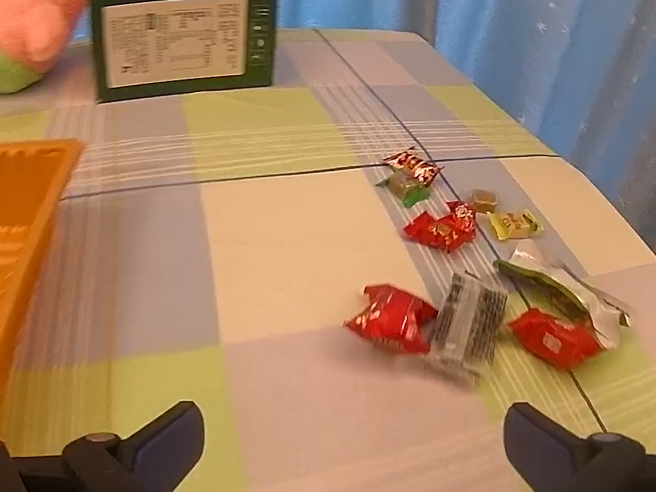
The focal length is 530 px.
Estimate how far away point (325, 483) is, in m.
0.261
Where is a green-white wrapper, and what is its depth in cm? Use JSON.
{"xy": [558, 289], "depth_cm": 36.1}
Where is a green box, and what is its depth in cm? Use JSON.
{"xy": [185, 37], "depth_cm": 49.9}
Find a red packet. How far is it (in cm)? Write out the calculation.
Location: (390, 318)
Endpoints: (380, 348), (408, 292)
Size in pixels = √((408 - 380)² + (348 - 292)²) = 63 px
True size ≈ 3.9 cm
Distance from the camera = focal length · true size / size in pixels = 530 · 3.9 / 63 = 32.8 cm
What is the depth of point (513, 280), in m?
0.393
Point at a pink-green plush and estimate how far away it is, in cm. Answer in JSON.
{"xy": [21, 22], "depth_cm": 45.6}
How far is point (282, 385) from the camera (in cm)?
30.2
